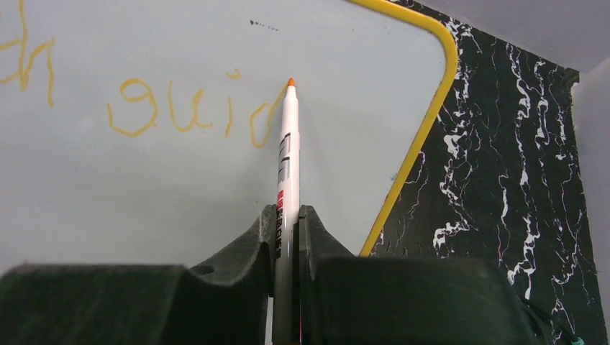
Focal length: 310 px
[request] The spot at (x=255, y=302) is how far from the camera, in inches? Format: JSON
[reply] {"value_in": 2.9}
[request] Estimate the real-world distance between the spot at (x=255, y=302) and the spot at (x=378, y=201). Answer in inches. Format: JSON
[reply] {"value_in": 5.3}
[request] how far the spot at (x=563, y=307) from the spot at (x=293, y=103)
Answer in inches. Format: JSON
[reply] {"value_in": 18.0}
[request] Looking at this photo, what's the depth of the spot at (x=563, y=307), in inches? Format: JSON
[reply] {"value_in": 15.5}
[request] Determine whether the spot at (x=442, y=217) is located at a distance greater than 7 inches from the camera. Format: JSON
[reply] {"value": true}
[request] Can you tell how far the spot at (x=378, y=201) is from the camera, in inches? Format: JSON
[reply] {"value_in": 7.7}
[request] Guess how far the spot at (x=122, y=313) is from the lens. Answer in inches. Format: JSON
[reply] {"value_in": 1.2}
